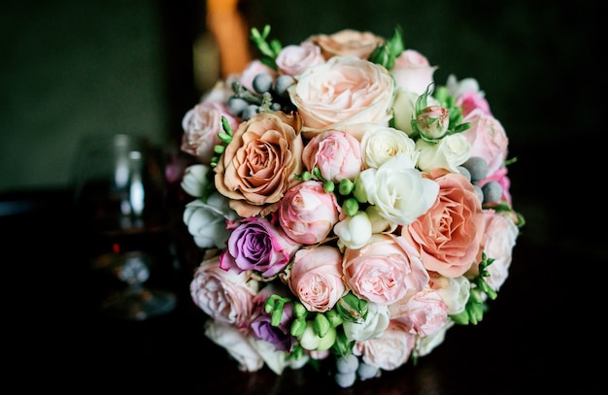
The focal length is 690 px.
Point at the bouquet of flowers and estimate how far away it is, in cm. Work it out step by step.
Position in the image: (344, 204)
Opposite edges: (338, 384), (361, 32)
Apparent size = sqrt((361 - 338)^2 + (384 - 32)^2) = 353 px
True size: about 23.0 cm
Depth = focal length * true size / apparent size = 690 * 23.0 / 353 = 45.0 cm
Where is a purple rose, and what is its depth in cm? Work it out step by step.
Position in the image: (258, 247)
Opposite edges: (221, 253), (299, 245)
Apparent size = sqrt((299 - 221)^2 + (253 - 245)^2) = 78 px
True size: about 5.0 cm
Depth = focal length * true size / apparent size = 690 * 5.0 / 78 = 44.2 cm
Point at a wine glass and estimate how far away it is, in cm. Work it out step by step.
Position in the image: (121, 223)
Opposite edges: (110, 136), (135, 318)
Apparent size = sqrt((135 - 110)^2 + (318 - 136)^2) = 184 px
True size: about 16.4 cm
Depth = focal length * true size / apparent size = 690 * 16.4 / 184 = 61.5 cm
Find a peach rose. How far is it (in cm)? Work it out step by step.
Position in the image: (260, 162)
Opposite edges: (235, 211), (287, 115)
Apparent size = sqrt((287 - 235)^2 + (211 - 115)^2) = 109 px
True size: about 7.1 cm
Depth = focal length * true size / apparent size = 690 * 7.1 / 109 = 44.9 cm
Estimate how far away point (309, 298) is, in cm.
42.4
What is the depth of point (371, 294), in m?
0.42
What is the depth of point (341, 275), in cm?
43.1
